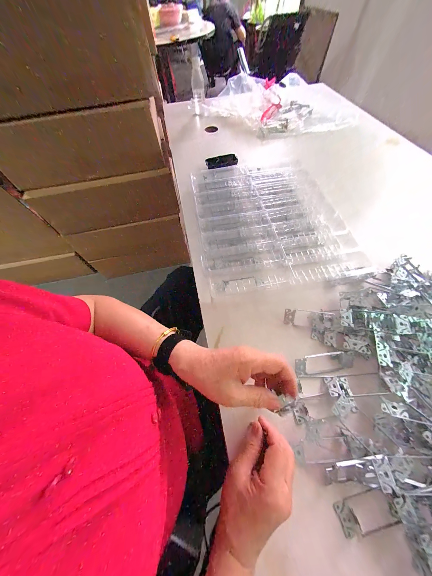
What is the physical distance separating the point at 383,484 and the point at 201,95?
1270mm

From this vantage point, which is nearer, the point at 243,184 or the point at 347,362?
the point at 347,362

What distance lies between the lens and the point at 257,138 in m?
0.74

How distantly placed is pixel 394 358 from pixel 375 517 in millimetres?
221

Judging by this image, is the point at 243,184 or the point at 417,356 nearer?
the point at 417,356

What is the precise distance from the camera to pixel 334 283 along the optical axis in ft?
1.36

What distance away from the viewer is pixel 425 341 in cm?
32.1

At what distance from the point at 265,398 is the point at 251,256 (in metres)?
0.30

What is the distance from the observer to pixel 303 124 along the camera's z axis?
0.79m

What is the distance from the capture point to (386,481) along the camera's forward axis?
0.783ft

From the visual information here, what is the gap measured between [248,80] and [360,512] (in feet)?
4.55

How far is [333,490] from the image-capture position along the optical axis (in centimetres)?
26.3

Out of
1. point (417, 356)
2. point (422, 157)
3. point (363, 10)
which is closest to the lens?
point (417, 356)

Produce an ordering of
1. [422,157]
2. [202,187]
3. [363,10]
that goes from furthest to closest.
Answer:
1. [363,10]
2. [422,157]
3. [202,187]

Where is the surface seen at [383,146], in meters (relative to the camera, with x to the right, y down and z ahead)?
(0.587, -0.496, 0.652)

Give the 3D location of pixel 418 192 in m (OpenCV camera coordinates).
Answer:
(0.706, -0.334, 0.650)

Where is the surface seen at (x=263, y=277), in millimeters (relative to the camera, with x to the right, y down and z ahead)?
(105, -23, 410)

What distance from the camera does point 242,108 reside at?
0.91 m

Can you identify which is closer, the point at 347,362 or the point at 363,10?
the point at 347,362

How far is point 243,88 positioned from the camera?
0.84 meters

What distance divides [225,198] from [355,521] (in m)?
0.64

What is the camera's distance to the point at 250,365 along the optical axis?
0.749 feet

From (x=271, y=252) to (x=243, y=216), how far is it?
0.390 ft
